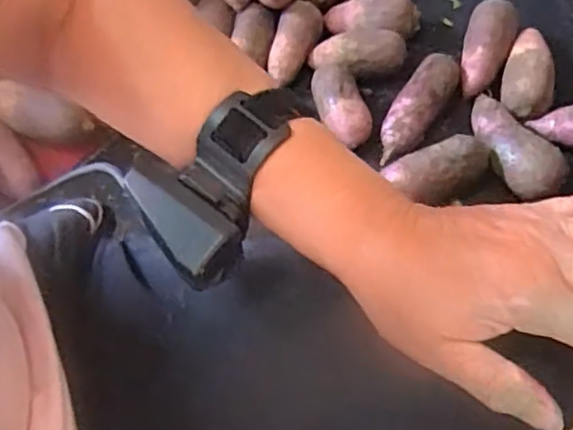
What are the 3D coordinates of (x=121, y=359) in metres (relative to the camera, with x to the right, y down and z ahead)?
(-0.093, 0.081, 0.384)

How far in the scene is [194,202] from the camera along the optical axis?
0.319 m

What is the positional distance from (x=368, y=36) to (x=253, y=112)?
669mm

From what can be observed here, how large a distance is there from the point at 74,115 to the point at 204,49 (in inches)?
25.10

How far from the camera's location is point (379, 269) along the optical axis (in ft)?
0.963

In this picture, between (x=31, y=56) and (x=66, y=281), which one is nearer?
(x=31, y=56)

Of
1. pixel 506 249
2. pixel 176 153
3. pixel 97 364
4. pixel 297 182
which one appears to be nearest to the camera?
pixel 506 249

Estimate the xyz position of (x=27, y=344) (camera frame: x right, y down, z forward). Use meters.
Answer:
(-0.133, 0.067, 0.354)

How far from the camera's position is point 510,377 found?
0.852ft

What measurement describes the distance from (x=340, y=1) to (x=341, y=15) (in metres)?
0.043

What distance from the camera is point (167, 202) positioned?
0.322 m

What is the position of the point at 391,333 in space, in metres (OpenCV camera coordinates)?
(0.047, 0.053, 0.292)

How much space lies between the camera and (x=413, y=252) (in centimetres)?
28.6

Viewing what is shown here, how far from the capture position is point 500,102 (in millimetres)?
907

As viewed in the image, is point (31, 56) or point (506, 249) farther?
point (31, 56)

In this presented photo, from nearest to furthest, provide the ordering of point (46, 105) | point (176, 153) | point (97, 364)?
point (176, 153)
point (97, 364)
point (46, 105)

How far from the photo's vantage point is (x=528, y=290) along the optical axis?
26.3 cm

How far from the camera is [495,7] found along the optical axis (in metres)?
0.959

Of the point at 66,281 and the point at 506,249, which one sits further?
the point at 66,281

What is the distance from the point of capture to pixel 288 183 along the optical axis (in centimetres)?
30.6

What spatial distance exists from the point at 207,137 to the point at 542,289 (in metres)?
0.167

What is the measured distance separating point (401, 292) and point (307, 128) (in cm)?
9.2

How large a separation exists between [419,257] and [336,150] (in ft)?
0.225
